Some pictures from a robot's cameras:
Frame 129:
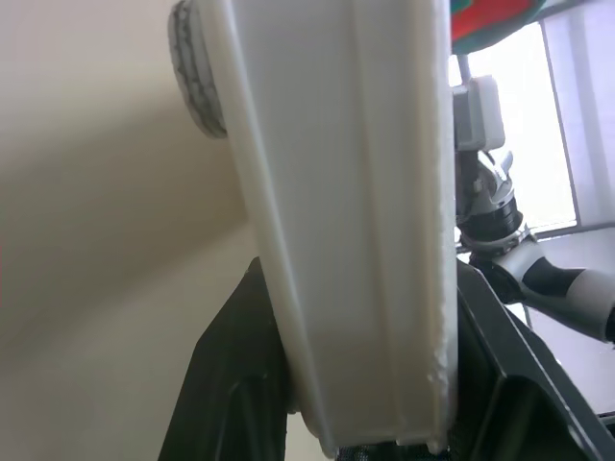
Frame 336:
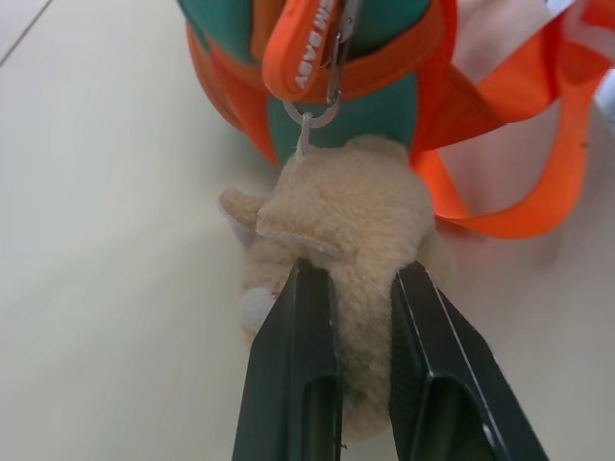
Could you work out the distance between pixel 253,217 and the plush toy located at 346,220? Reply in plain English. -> In the real scene, pixel 253,217 and the plush toy located at 346,220 are separated by 36 mm, point to point.
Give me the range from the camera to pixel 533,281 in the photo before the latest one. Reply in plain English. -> The range from the camera to pixel 533,281 in the photo before the latest one is 366 mm.
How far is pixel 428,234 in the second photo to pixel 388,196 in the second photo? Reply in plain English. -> Pixel 428,234 in the second photo and pixel 388,196 in the second photo sit about 16 mm from each other.
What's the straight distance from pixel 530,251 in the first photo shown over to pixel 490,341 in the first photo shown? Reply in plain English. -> The distance separating pixel 530,251 in the first photo shown and pixel 490,341 in the first photo shown is roughly 372 mm.
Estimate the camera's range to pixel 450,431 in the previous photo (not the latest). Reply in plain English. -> In camera coordinates, pixel 450,431 in the previous photo (not the latest) has a depth of 63 mm.
